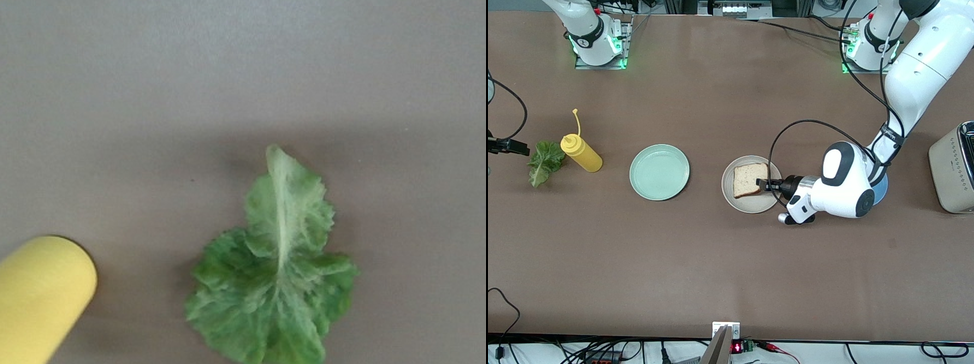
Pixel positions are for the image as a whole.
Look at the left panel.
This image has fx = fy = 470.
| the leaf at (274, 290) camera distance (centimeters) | 32.4 |
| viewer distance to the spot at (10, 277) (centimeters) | 27.2 |
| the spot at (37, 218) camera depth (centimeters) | 33.6 |
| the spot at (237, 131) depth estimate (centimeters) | 31.6 |
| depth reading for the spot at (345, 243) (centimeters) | 33.4 |
